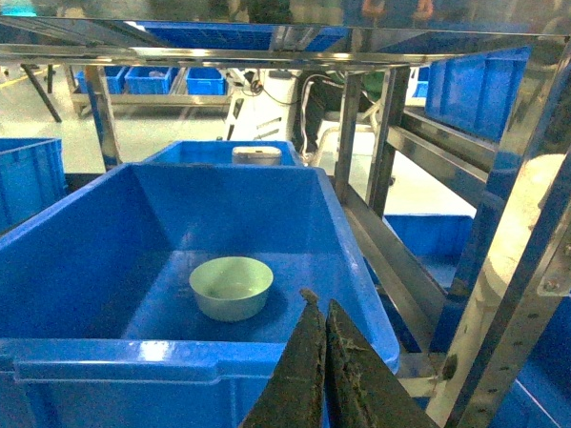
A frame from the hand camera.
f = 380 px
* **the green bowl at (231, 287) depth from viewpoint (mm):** 598
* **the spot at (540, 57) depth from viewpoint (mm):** 298
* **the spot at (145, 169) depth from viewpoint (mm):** 670
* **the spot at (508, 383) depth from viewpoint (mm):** 526
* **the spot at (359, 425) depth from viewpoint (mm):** 64
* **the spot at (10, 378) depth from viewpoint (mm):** 235
